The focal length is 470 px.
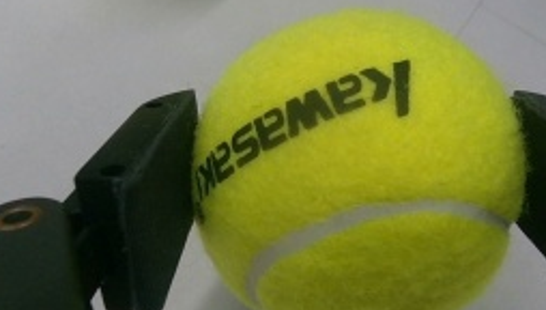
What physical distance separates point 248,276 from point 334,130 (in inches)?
1.32

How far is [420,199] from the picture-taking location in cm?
7.6

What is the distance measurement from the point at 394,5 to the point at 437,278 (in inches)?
5.42

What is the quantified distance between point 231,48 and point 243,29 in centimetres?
1.0

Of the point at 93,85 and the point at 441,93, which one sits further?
the point at 93,85

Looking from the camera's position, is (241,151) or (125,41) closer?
(241,151)

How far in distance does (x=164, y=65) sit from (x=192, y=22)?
0.070 ft

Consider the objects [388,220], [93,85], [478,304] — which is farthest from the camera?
[93,85]

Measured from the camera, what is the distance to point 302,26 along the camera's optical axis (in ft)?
0.31

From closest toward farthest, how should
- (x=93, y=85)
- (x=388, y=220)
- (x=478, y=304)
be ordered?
(x=388, y=220) < (x=478, y=304) < (x=93, y=85)

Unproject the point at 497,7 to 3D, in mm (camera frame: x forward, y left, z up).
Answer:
(190, -95, 63)

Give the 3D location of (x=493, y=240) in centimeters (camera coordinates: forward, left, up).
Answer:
(8.3, -4.1, -1.6)

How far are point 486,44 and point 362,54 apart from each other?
124 mm

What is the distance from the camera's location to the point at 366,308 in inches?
3.28

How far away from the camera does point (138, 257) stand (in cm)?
8.2

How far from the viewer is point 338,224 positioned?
79 millimetres

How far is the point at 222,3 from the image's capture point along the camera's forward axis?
0.609 feet

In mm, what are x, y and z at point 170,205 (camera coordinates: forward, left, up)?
(95, 20, -10)

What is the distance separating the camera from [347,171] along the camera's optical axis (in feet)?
0.25

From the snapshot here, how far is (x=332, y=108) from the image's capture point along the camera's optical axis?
0.263 ft

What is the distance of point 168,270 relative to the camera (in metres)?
0.09

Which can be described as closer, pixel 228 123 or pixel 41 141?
pixel 228 123
